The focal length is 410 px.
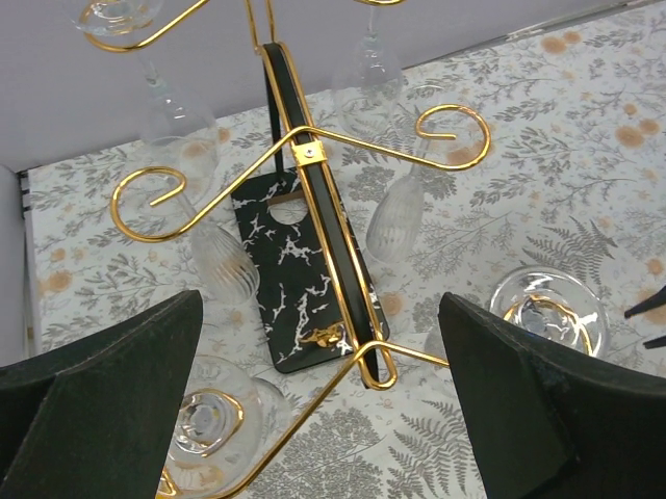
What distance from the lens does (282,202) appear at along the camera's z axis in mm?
550

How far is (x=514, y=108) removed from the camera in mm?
626

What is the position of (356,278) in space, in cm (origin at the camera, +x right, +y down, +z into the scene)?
(1.9, 1.5, 24.8)

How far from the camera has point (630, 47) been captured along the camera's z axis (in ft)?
2.217

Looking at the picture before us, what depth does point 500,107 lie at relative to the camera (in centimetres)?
62.7

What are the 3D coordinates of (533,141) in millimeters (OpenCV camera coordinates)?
(310, -166, 602)

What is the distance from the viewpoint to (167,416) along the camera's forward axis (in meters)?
0.118

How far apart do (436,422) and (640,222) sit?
1.294ft

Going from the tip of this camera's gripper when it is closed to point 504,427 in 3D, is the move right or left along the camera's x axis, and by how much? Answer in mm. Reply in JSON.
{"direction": "right", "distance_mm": 45}

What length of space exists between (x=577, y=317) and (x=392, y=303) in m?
0.275

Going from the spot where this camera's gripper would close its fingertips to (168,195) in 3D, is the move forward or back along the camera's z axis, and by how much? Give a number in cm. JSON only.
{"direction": "forward", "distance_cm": 10.7}

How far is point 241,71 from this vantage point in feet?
1.885

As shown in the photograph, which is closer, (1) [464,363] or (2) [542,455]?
(2) [542,455]

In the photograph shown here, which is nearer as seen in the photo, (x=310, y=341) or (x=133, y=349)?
(x=133, y=349)

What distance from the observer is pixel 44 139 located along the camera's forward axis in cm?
55.7

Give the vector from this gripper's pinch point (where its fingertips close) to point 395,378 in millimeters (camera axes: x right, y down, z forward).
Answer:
(40, 51, 74)

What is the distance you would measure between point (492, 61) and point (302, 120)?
20.96 inches

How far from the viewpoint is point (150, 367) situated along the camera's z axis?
0.348ft

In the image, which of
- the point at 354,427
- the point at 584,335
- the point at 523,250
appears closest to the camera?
the point at 584,335

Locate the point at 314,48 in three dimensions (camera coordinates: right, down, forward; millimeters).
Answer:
(-14, -295, 584)

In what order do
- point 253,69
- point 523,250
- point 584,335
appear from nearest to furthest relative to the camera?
point 584,335 < point 523,250 < point 253,69

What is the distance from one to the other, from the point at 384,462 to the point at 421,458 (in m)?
0.041

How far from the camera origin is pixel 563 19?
2.302 ft

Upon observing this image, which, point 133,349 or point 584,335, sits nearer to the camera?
point 133,349

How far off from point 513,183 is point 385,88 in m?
0.254

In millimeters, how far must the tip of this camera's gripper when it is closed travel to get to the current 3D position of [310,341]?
331

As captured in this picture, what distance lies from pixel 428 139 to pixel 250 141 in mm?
374
